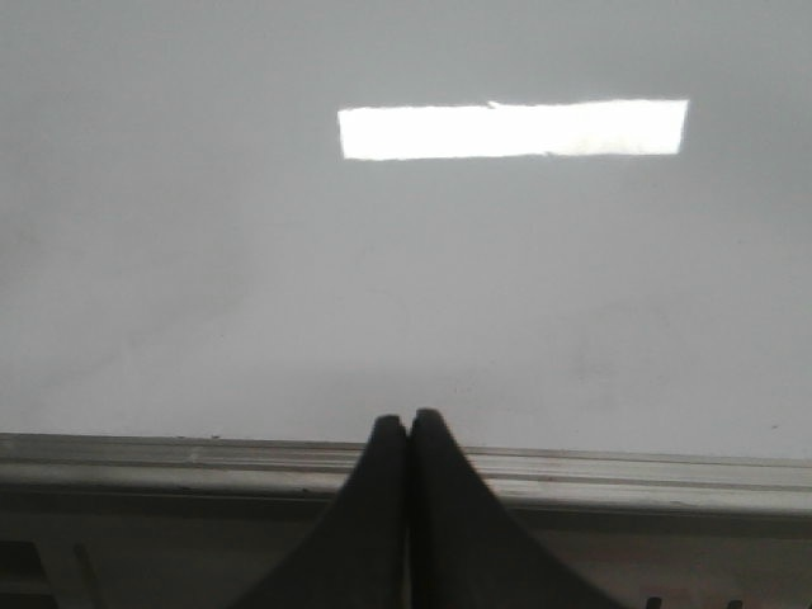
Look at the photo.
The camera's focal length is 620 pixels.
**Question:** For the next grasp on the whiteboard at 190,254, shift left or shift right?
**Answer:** left

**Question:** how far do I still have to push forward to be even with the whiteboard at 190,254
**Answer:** around 15.2cm

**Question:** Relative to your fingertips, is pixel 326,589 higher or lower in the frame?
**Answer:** lower

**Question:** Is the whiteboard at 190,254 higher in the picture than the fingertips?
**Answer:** yes

